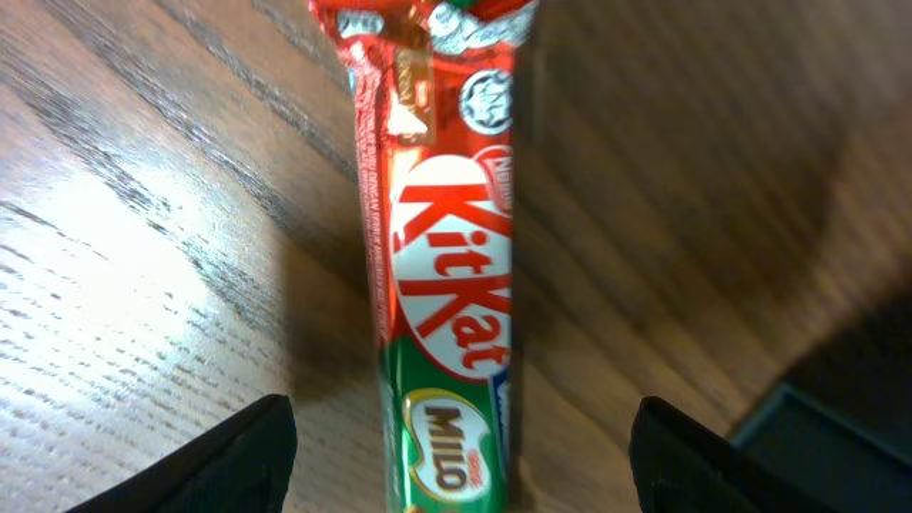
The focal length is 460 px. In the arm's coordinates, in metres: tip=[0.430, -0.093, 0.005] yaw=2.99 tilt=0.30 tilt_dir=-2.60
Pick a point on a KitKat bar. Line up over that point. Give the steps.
KitKat bar: at (425, 54)
Where the gripper would land: (455, 420)
Offset right in the image ~ -0.006 m
Offset up in the image ~ 0.069 m
Image right, in the arm's axes = (cos(yaw), sin(yaw)) = (cos(2.99), sin(2.99)) = (-0.989, 0.151)
Image up, in the arm's axes = (-sin(yaw), cos(yaw)) = (-0.151, -0.989)
Move = offset right * image right + offset up * image up = -0.006 * (-0.989, 0.151) + 0.069 * (-0.151, -0.989) = (-0.004, -0.069) m
New position = tip + move = (0.430, -0.093) + (-0.004, -0.069) = (0.426, -0.162) m
Length of the move = sqrt((-0.004)**2 + (-0.069)**2) = 0.069 m
Lined up before moving (within 0.02 m)? 0.069 >= 0.02, so no
